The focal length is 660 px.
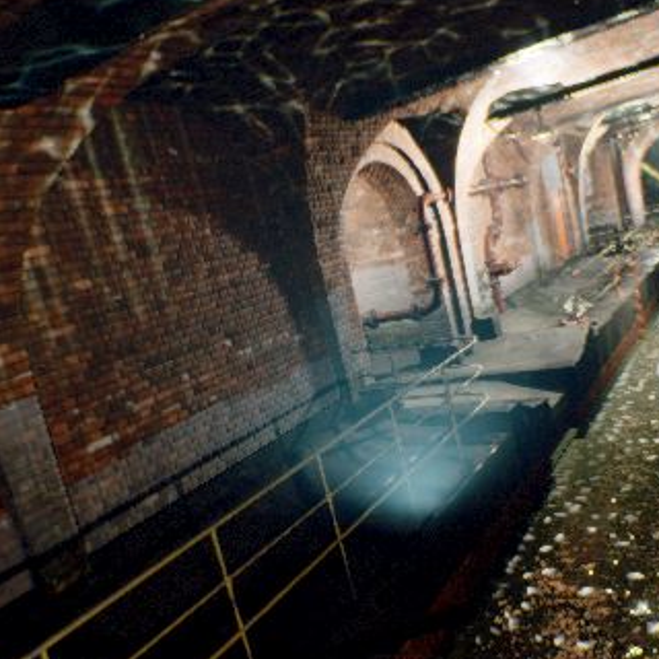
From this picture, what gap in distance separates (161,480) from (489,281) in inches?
398

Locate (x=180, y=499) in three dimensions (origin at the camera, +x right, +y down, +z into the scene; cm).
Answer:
(-156, 180, 675)

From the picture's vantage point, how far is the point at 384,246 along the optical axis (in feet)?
46.4

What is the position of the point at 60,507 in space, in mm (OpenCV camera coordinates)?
(-2293, 1539, 5501)

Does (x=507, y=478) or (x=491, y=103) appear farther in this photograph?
(x=491, y=103)

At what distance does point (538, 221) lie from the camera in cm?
1848

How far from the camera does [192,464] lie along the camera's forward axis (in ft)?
23.0

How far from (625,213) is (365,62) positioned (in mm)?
26003

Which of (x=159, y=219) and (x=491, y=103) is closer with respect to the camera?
(x=159, y=219)

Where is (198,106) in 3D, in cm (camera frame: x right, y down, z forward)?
(-147, -246, 757)

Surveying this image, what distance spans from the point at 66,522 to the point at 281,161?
499 centimetres

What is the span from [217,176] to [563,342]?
7.30 m

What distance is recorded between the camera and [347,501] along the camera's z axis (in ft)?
23.4

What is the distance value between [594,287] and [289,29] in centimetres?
1372

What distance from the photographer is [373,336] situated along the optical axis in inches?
585

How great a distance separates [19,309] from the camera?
5392mm

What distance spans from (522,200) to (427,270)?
6.27 m

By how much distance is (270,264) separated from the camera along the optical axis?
8.60m

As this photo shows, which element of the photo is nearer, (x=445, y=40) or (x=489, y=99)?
(x=445, y=40)

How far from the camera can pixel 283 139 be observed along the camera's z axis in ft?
26.6

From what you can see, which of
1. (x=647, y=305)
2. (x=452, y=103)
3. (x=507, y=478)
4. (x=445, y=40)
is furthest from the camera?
(x=647, y=305)

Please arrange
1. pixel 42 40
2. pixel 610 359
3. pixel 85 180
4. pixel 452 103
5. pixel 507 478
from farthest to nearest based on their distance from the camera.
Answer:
pixel 610 359 > pixel 452 103 > pixel 507 478 > pixel 85 180 > pixel 42 40

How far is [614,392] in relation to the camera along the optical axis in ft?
45.4
